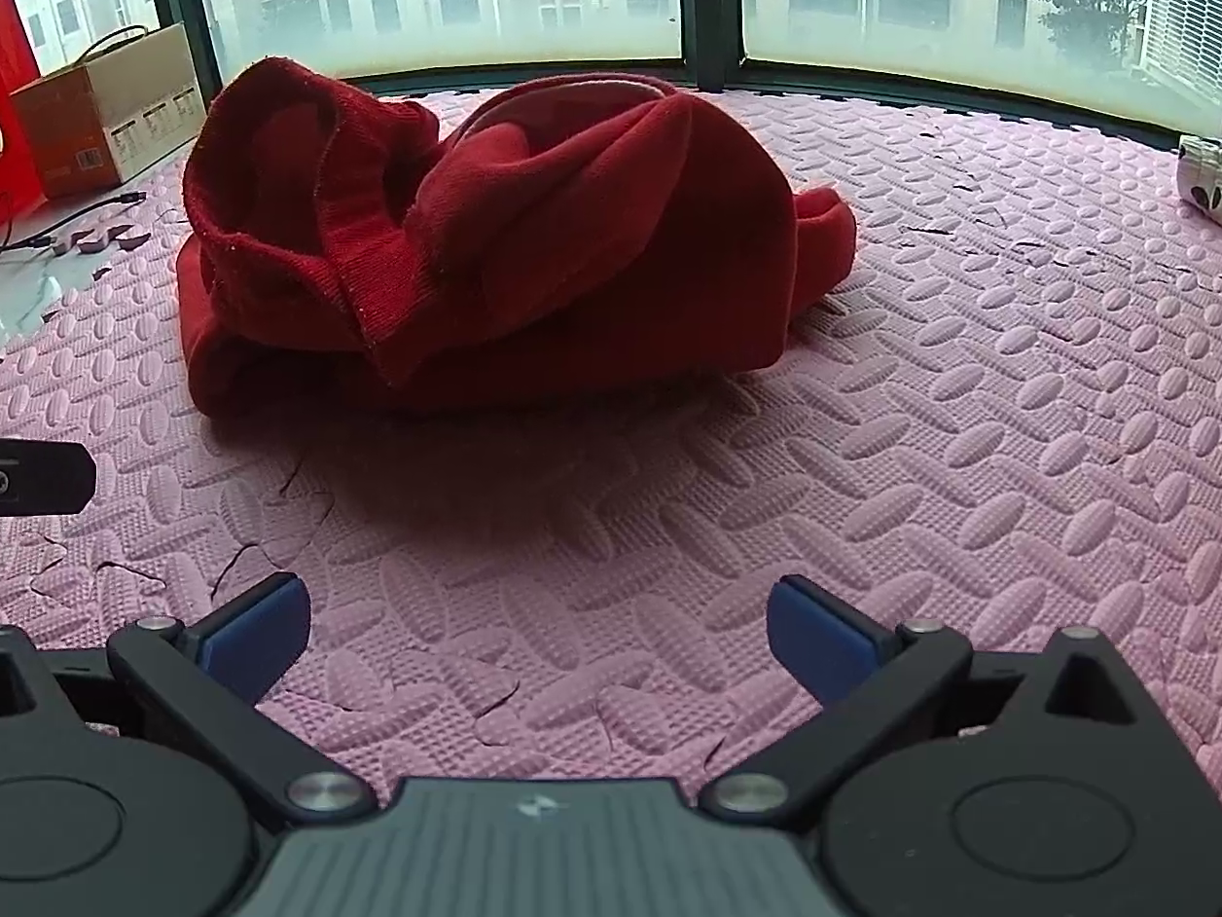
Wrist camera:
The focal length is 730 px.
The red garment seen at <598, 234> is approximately 11 cm in width.
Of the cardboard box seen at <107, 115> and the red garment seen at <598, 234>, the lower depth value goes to the red garment.
